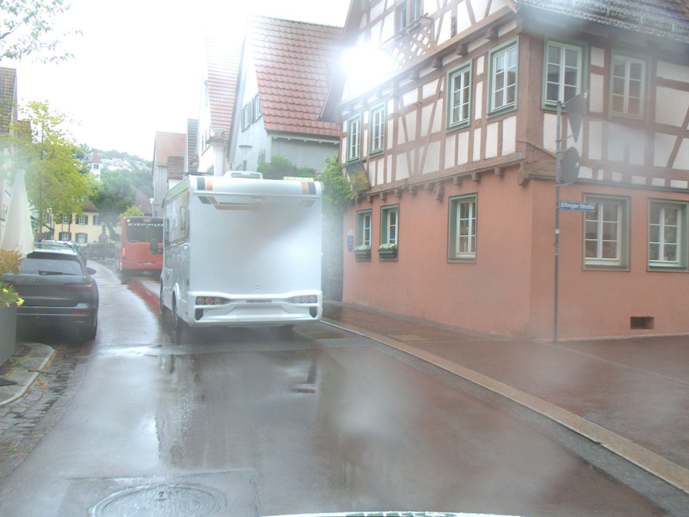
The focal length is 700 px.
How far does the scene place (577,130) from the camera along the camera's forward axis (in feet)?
37.2

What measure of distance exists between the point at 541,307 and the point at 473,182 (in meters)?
3.01

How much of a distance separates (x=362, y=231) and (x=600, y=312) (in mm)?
8180

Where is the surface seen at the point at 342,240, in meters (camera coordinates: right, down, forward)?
(-0.04, -0.51, 20.46)

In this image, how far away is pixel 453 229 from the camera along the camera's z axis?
14.5 metres

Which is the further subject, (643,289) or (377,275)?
(377,275)

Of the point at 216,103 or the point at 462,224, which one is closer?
the point at 462,224

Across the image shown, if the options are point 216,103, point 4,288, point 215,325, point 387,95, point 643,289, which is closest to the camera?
point 4,288

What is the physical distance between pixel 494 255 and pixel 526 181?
1636 millimetres

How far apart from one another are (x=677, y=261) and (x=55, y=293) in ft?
36.8

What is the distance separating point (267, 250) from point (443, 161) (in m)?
5.17

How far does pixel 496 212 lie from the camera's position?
13.0 meters

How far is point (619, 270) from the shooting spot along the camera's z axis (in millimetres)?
12564

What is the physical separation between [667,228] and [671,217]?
1.44ft

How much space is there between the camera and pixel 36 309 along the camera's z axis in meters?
10.6

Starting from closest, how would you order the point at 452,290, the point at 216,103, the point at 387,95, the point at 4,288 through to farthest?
the point at 4,288, the point at 452,290, the point at 387,95, the point at 216,103

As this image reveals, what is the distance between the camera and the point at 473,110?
13660mm

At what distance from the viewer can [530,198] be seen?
12.1 m

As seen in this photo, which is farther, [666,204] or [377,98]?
[377,98]

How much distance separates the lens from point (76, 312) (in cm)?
1088

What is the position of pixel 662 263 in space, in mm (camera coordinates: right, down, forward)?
(6080, 98, 13099)

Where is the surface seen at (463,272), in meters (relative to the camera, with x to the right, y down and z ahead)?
(2.43, 0.28, 14.10)

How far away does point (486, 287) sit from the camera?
13.3 metres
